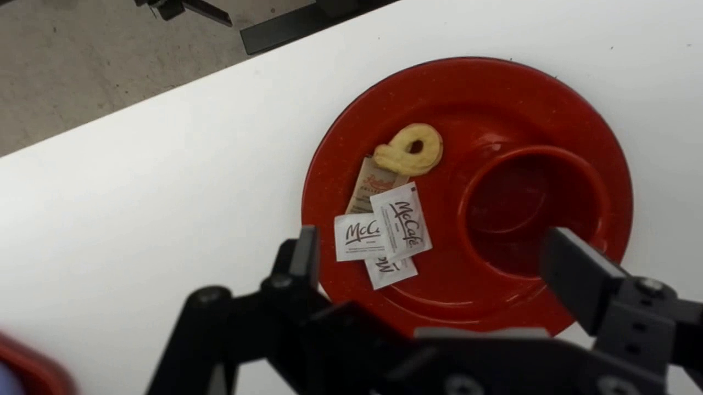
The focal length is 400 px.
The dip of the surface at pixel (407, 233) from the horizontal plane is 15 deg.
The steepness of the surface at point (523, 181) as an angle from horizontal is 2 deg.
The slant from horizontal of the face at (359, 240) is 9 deg.
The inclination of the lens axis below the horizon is 73 deg.
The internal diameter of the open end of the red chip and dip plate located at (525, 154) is 0.084 m.
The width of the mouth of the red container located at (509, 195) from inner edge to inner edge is 0.083 m.
